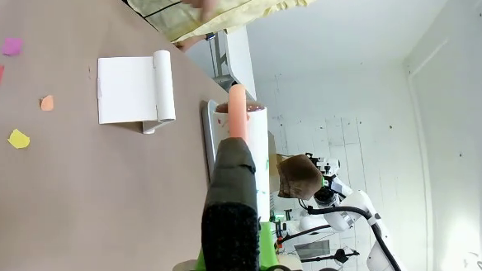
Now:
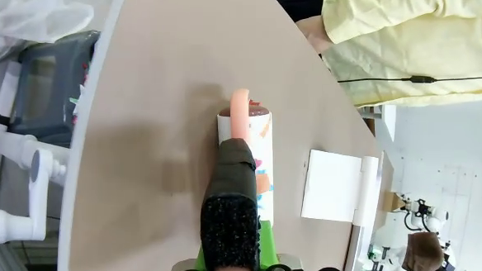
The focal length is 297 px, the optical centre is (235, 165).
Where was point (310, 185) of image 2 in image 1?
[103, 91]
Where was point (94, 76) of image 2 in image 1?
out of view
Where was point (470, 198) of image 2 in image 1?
[360, 144]
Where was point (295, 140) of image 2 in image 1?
[71, 44]
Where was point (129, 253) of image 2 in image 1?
out of view
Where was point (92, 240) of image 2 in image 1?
out of view
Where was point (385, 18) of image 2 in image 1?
out of view
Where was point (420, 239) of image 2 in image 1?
[290, 164]
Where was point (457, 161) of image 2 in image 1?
[337, 113]
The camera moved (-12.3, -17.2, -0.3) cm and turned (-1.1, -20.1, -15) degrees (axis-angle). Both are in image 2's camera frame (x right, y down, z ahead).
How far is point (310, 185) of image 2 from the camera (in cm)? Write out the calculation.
Same point in image 1: (103, 91)
Lens distortion: too large to triangulate
Estimated depth ≈ 43.4 cm
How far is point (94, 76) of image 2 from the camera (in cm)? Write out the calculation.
Same point in image 1: out of view, so can't triangulate
Estimated depth ≈ 15.3 cm
